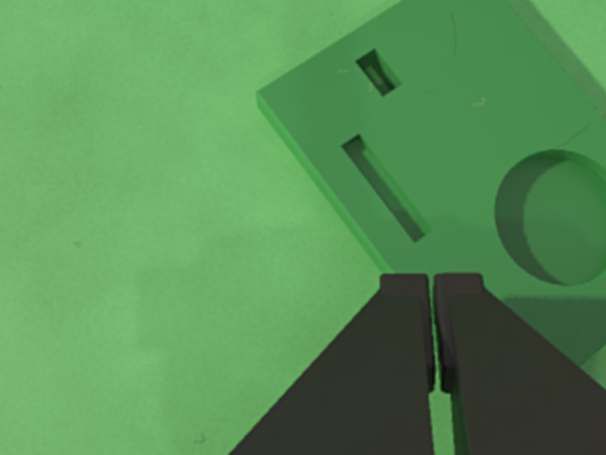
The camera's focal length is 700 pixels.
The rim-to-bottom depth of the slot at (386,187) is 0.4 centimeters.
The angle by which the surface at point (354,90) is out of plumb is 90 degrees.
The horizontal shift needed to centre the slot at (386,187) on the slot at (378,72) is 2.8 centimeters.
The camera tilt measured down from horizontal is 77 degrees.
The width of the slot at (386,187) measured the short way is 0.5 centimeters.
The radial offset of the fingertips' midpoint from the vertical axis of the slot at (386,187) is 2.6 centimeters.
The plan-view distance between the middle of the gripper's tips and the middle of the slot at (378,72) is 5.4 centimeters.
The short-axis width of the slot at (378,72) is 0.6 centimeters.
